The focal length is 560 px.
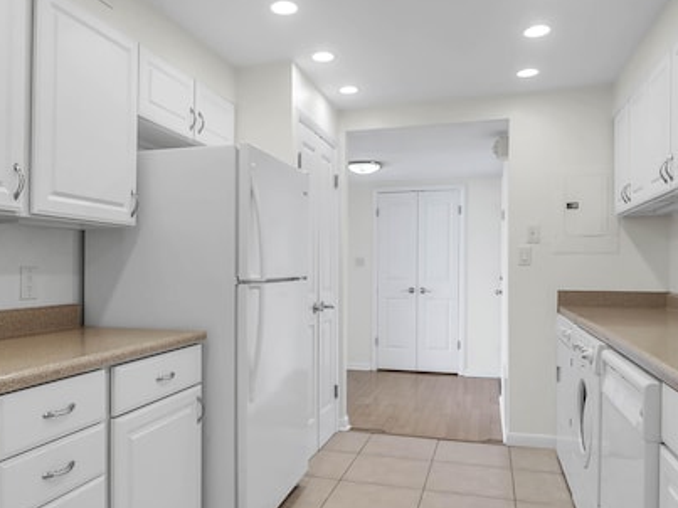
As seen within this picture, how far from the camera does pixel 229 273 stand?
88.3 inches

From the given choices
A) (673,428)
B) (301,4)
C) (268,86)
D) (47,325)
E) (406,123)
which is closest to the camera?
(673,428)

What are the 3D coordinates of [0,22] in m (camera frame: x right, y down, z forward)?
(-1.04, -0.71, 1.66)

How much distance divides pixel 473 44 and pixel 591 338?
1.72 m

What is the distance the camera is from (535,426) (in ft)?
12.7

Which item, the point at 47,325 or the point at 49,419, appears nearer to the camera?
the point at 49,419

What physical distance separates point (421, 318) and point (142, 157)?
4779mm

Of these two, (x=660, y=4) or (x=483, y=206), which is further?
(x=483, y=206)

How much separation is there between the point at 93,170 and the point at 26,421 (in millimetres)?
1017

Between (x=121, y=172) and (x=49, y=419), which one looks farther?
(x=121, y=172)

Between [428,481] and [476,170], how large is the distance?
3838 millimetres

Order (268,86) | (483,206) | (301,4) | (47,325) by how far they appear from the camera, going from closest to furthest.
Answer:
(47,325) < (301,4) < (268,86) < (483,206)

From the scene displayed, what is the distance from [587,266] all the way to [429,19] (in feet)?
6.57

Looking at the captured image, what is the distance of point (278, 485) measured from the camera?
2.58 meters

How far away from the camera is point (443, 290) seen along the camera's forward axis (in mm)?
6586

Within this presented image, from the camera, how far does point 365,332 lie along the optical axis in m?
6.75

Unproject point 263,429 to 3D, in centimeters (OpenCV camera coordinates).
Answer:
(-33, 76, 240)

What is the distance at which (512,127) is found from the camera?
3989 mm

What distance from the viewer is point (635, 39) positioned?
10.1 feet

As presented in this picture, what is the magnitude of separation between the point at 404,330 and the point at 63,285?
4855 mm

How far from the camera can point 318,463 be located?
3.42 m

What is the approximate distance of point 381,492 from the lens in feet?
9.84

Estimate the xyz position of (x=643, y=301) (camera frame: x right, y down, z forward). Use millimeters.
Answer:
(1937, 306, 3644)
